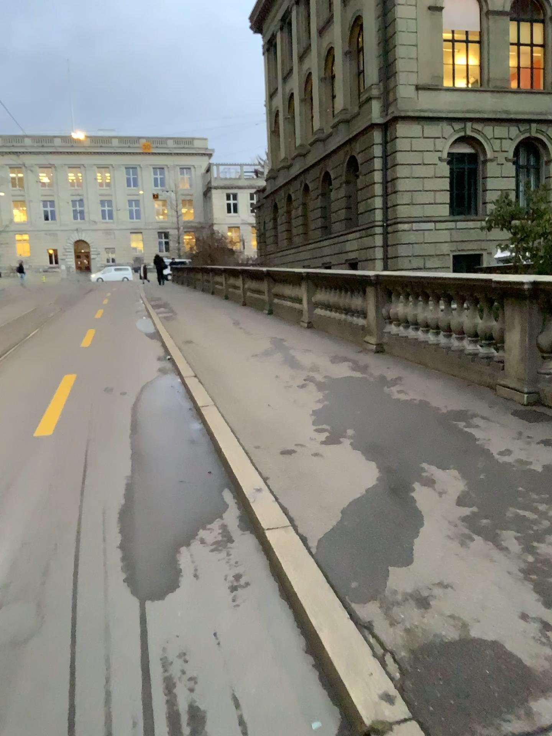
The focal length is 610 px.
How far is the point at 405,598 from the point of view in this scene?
8.13ft

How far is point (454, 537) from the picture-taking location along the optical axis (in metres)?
2.96

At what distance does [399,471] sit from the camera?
388 centimetres

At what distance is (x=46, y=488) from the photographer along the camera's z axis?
4.12 m

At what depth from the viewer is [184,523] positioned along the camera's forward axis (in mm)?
3504

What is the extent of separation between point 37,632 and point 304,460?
2.11m

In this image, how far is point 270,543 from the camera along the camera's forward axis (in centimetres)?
311

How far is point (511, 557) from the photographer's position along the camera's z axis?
8.97ft

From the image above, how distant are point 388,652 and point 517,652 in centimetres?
44

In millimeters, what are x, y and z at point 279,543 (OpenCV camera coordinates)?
(21, 921, 3074)

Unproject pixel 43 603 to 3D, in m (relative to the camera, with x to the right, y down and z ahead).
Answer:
(-1.03, 1.09, 2.72)

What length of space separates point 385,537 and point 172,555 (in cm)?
108

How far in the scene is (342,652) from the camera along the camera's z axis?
7.18 feet

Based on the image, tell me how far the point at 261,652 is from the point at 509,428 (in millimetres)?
2971

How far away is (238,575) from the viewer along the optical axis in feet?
9.55

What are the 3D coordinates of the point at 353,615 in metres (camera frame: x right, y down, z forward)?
(0.31, 1.00, 2.40)
